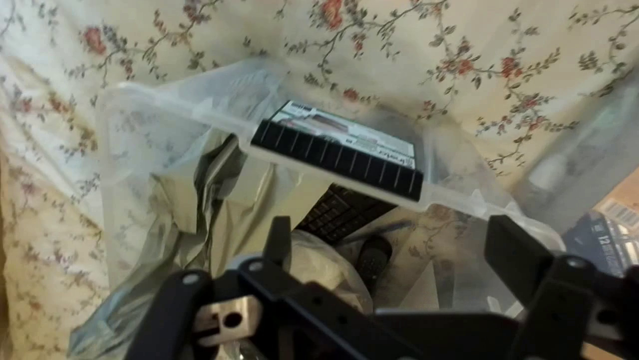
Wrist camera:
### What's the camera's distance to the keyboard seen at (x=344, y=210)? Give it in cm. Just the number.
60.8

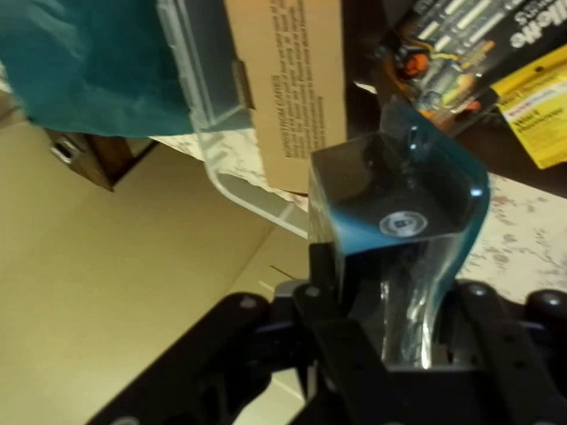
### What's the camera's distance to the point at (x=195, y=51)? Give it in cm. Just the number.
40.8

